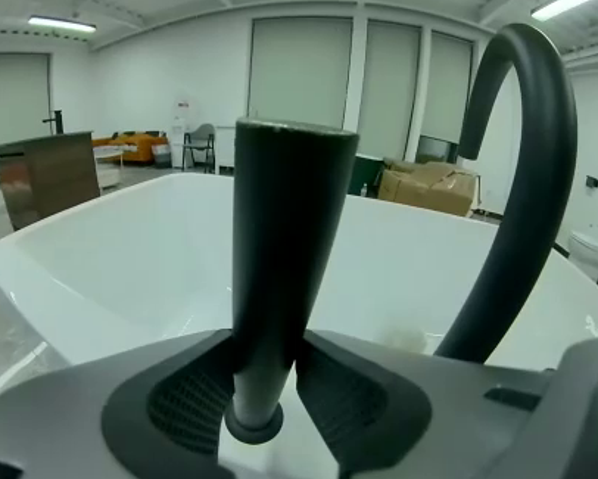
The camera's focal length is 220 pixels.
* **spatial distance the point at [361, 68] to the point at [366, 223] (m):** 3.10
* **real distance the point at [296, 22] to the point at [455, 167] (m):** 3.01
* **the point at [366, 223] distance from lens (m):** 0.75
* **deeper object, the point at [361, 68] vs the point at [457, 183]:** point at [361, 68]
* **farther item, the point at [296, 22] vs the point at [208, 311]:** point at [296, 22]
* **the point at [455, 167] depth (m):** 1.92
* **the point at [405, 243] distance from viewpoint (m):** 0.76
